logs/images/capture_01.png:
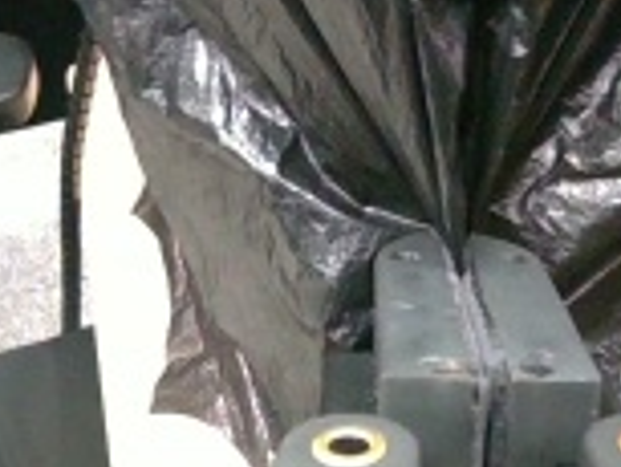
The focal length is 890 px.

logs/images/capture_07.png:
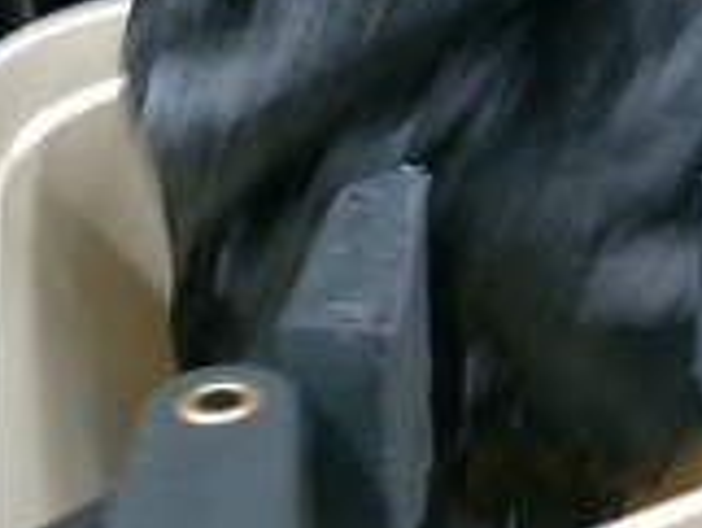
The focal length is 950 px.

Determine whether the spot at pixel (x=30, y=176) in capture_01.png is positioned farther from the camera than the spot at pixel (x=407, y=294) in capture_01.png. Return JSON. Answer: {"result": true}
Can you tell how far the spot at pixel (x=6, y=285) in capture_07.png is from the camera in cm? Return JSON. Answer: {"result_cm": 21.5}
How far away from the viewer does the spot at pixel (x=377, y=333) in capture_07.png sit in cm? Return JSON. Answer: {"result_cm": 8.0}
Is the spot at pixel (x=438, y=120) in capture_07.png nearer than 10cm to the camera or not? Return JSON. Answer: {"result": false}
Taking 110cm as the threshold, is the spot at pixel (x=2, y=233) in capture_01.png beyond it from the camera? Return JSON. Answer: {"result": true}
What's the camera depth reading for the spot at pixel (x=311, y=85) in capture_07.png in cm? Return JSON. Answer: {"result_cm": 18.8}
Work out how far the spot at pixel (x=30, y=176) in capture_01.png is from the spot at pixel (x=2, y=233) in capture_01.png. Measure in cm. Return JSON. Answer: {"result_cm": 13.9}
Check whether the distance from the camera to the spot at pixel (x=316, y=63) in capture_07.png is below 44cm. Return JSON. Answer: {"result": true}
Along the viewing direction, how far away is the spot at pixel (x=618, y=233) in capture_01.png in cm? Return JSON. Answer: {"result_cm": 11.4}
